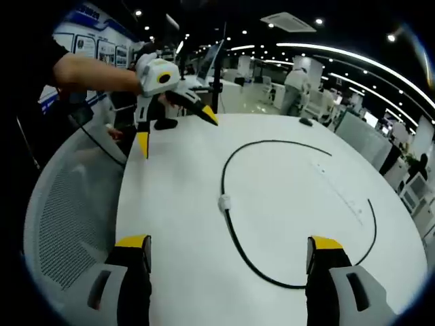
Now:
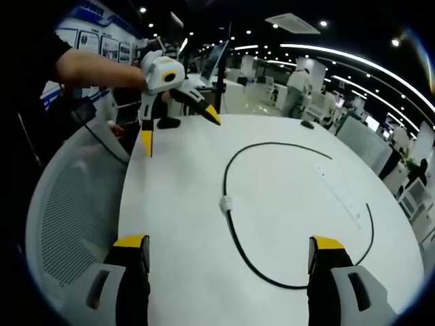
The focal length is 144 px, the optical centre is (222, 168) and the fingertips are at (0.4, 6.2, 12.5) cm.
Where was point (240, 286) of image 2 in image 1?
[240, 286]
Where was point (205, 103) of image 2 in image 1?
[201, 104]
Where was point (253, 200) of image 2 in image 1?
[253, 197]
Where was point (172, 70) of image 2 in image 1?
[167, 71]
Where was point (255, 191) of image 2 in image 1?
[254, 188]
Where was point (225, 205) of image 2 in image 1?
[223, 204]
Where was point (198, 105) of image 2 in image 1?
[195, 106]
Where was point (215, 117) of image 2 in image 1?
[212, 118]
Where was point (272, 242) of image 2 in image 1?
[273, 240]
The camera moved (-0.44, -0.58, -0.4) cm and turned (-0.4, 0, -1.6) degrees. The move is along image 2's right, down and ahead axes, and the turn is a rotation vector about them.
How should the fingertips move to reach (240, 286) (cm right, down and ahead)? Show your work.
In image 1: (240, 286)
Lens distortion: too large to triangulate
Depth by eye ≈ 17.1 cm
Right of the camera ≈ 2.8 cm
Down from the camera ≈ 18.8 cm
From the fingertips = (right, down, depth) − fingertips = (2.8, 18.8, 17.1) − (0.4, 6.2, 12.5) = (2.4, 12.6, 4.6) cm
Between the fingers? no
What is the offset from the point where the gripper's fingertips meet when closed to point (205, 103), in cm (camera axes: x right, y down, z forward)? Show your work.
In image 1: (201, 104)
Lens distortion: small
With the camera's turn undone = (201, 104) rotated by (0.4, 0, 1.6) degrees = (203, 102)
Parallax in x = 203 − 205 = -2 px, too small to triangulate
Depth by eye ≈ 29.0 cm
Right of the camera ≈ -3.7 cm
Down from the camera ≈ -14.3 cm
From the fingertips = (right, down, depth) − fingertips = (-3.7, -14.3, 29.0) − (0.4, 6.2, 12.5) = (-4.1, -20.5, 16.5) cm
Between the fingers? no
